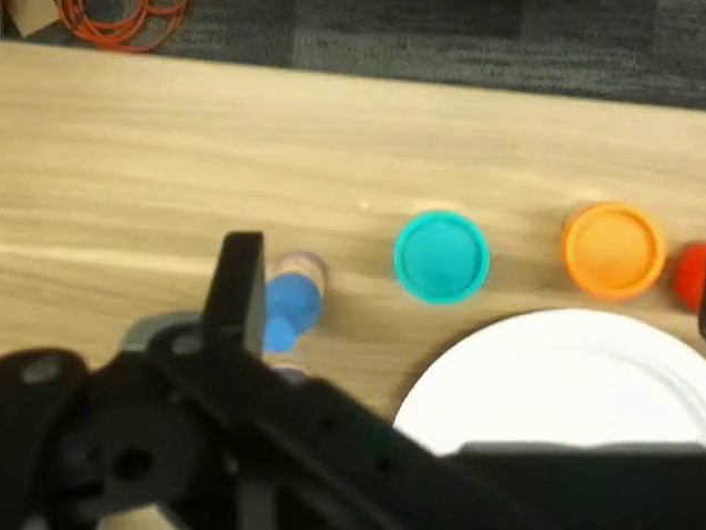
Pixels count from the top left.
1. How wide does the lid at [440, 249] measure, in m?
0.050 metres
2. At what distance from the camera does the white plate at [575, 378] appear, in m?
0.489 metres
